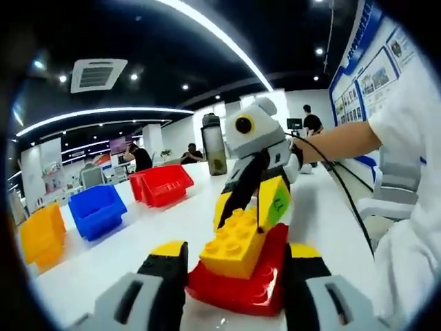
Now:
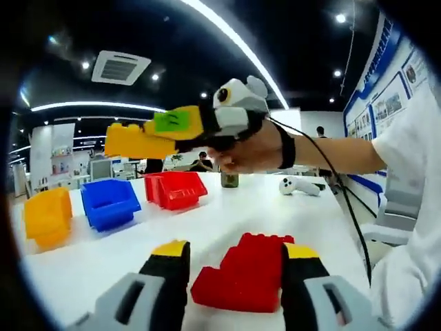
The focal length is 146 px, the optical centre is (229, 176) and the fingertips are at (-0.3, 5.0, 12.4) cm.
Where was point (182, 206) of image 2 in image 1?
[169, 201]
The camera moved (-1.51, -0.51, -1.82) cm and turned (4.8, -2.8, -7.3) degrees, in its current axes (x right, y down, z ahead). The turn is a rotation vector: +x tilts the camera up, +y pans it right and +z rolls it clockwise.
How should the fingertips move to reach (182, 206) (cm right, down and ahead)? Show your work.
Same point in image 1: (169, 201)
Lens distortion: small
With the camera's turn undone = (169, 201) rotated by (-4.8, 2.8, 7.3) degrees = (173, 206)
Parallax in x = 173 - 182 = -9 px, too small to triangulate
Depth by eye: about 32.9 cm
Right of the camera: about -11.3 cm
Down from the camera: about 7.1 cm
Offset = (right, down, depth) - fingertips = (-11.3, 7.1, 32.9) - (-0.3, 5.0, 12.4) = (-11.0, 2.1, 20.5) cm
If I closed now, would that point be between the fingertips? no
